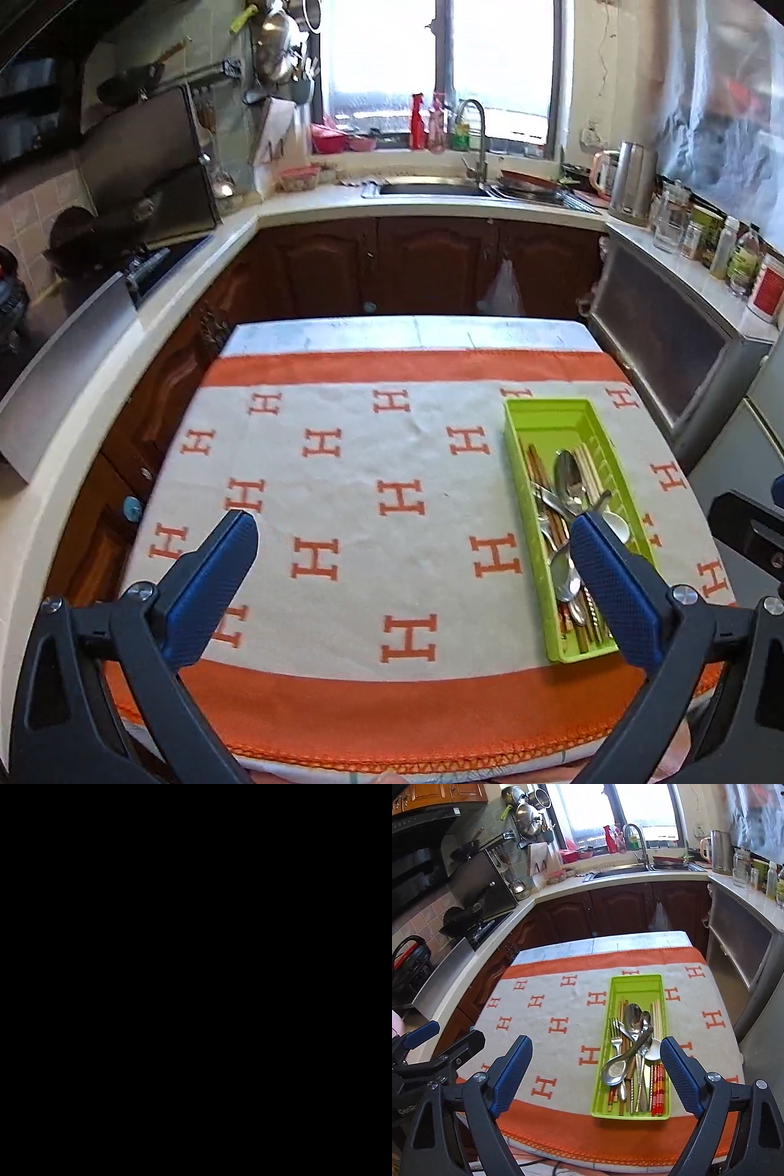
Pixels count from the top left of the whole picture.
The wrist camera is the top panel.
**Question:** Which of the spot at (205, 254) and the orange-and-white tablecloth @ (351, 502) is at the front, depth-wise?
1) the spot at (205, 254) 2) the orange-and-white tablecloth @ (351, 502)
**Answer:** 2)

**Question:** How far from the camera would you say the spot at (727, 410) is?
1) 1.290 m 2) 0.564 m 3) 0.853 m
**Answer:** 2)

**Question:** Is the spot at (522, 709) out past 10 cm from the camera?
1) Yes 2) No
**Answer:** 1)

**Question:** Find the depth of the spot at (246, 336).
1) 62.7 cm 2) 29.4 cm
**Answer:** 1)

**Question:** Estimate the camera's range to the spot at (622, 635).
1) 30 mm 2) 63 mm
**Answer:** 2)

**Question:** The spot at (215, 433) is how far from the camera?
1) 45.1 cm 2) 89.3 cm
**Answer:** 1)

